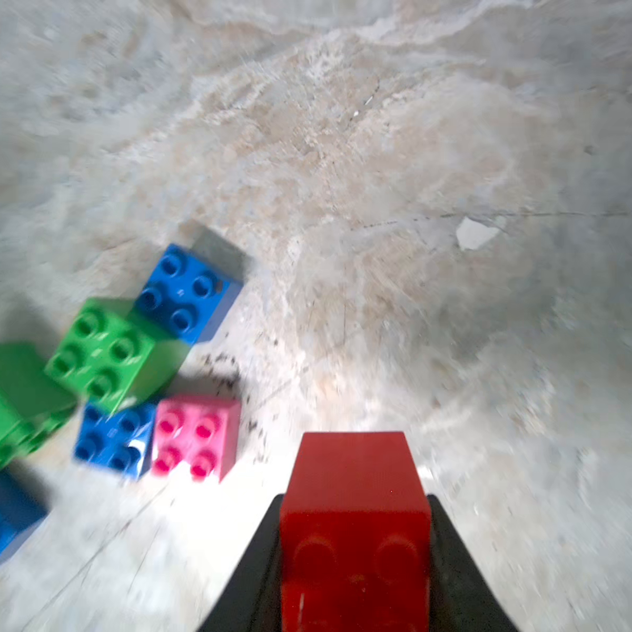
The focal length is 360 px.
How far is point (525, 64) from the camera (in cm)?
17.5
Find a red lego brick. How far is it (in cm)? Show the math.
Location: (354, 516)
Opposite edges: (280, 532), (429, 532)
Size in the image = 429 - 280 = 149 px
Physical size ≈ 3.1 cm
Depth = focal length × physical size / size in the image = 360 × 3.1 / 149 = 7.5 cm
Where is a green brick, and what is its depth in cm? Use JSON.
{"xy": [115, 358], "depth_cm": 13.1}
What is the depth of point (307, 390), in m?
0.173
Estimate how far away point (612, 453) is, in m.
0.174
